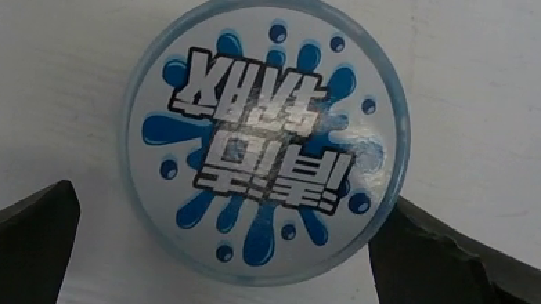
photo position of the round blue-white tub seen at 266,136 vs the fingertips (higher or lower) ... higher
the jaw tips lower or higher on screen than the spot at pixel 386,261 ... higher
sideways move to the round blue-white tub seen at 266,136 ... right: 1.1 cm
